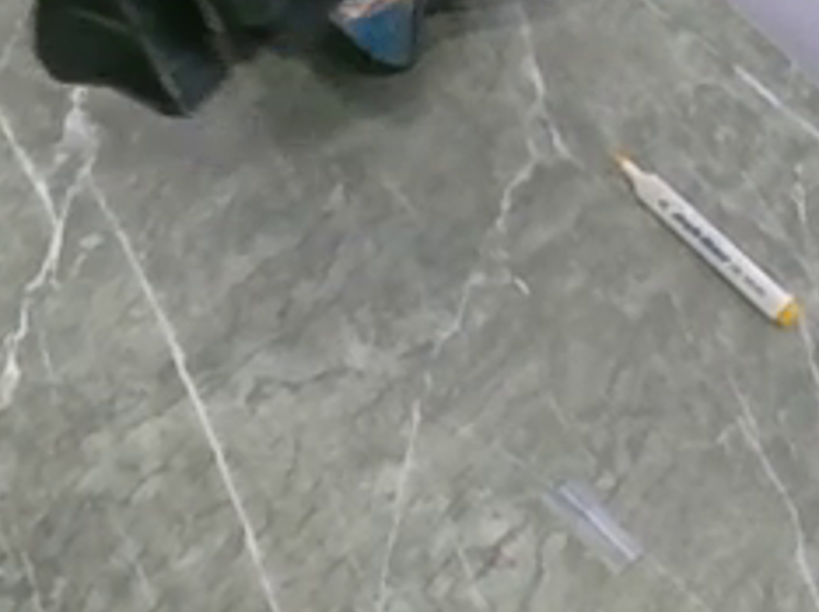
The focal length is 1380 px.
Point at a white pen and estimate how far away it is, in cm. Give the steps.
Pixel: (659, 194)
Edges: (617, 160), (797, 322)
Apparent size = √((797 - 617)² + (322 - 160)²) = 242 px
True size ≈ 11.2 cm
Depth = focal length · true size / apparent size = 1380 · 11.2 / 242 = 63.9 cm
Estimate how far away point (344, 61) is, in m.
0.597
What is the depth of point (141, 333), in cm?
49.6
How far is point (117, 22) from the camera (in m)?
0.351
